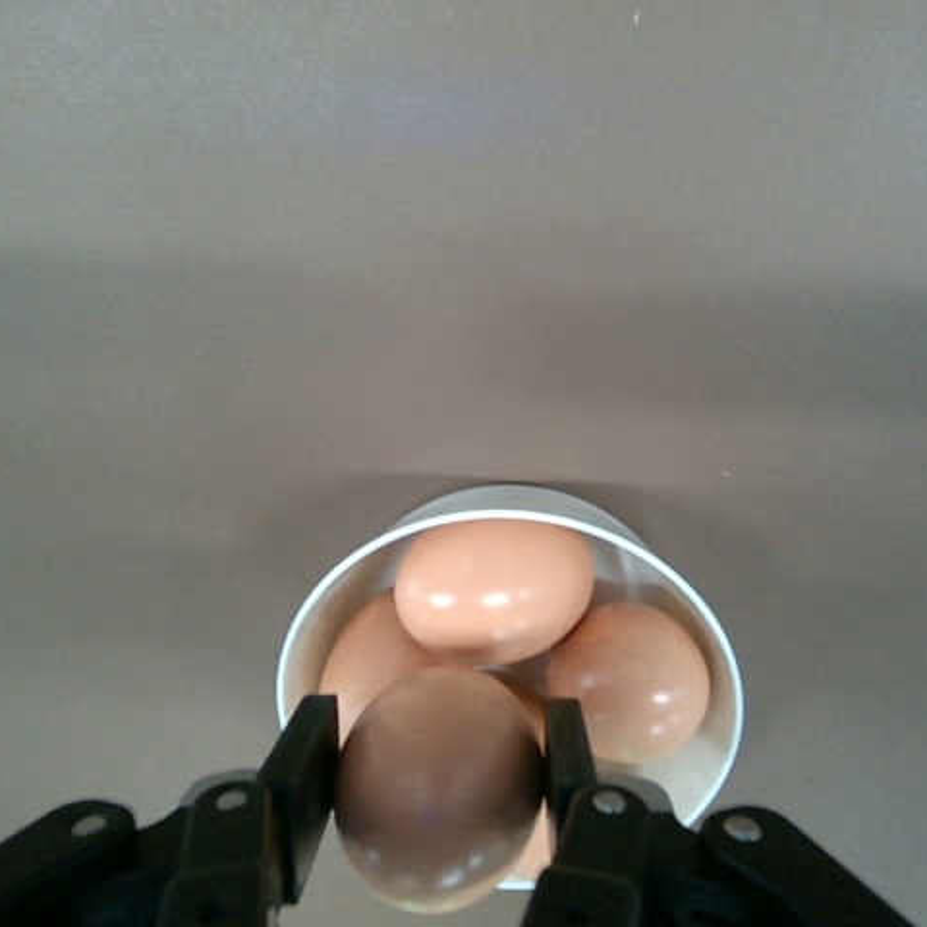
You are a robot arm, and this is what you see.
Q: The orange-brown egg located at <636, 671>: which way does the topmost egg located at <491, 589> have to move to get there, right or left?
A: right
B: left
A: A
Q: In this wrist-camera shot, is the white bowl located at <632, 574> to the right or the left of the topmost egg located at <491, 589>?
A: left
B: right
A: B
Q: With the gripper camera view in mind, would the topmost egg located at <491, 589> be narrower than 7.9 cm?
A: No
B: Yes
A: B
